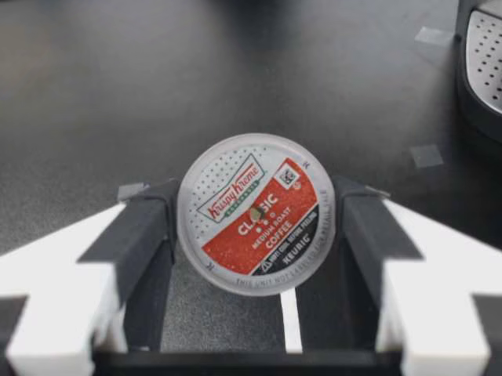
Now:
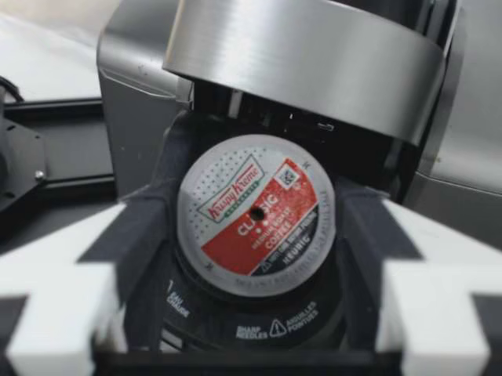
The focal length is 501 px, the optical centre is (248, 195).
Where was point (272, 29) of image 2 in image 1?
out of view
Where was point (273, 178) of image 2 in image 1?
moved
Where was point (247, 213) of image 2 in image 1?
moved
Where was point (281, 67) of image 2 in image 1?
out of view
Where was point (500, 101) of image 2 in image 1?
out of view
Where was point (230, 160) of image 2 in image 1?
moved
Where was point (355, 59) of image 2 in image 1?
out of view
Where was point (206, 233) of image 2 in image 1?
moved
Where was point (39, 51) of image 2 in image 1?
out of view
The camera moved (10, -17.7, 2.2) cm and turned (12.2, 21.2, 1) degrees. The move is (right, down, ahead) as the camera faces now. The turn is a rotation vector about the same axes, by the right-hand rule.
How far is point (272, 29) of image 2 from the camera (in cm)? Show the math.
In image 1: out of view, so can't triangulate
Estimated depth ≈ 14.8 cm
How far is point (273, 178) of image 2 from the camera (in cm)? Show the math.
In image 1: it moved, so can't triangulate
Estimated depth ≈ 11.8 cm
